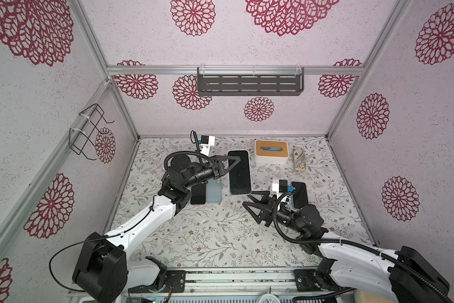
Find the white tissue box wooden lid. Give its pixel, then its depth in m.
(268, 152), 1.124 m
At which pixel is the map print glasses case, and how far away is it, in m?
(298, 156), 1.104 m
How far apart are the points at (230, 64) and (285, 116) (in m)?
0.454
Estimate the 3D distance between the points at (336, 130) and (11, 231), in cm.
143.5
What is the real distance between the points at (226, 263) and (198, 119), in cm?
75.9
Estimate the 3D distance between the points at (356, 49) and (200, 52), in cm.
68.6
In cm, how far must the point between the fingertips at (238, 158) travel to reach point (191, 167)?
17.3
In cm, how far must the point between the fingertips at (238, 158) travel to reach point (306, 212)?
26.1
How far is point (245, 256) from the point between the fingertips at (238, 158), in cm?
41.9
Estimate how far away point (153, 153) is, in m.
1.152
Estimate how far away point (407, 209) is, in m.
0.767
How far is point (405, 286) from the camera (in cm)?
41.3
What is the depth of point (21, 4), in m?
0.561
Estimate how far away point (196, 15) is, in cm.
79.1
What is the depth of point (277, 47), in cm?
88.5
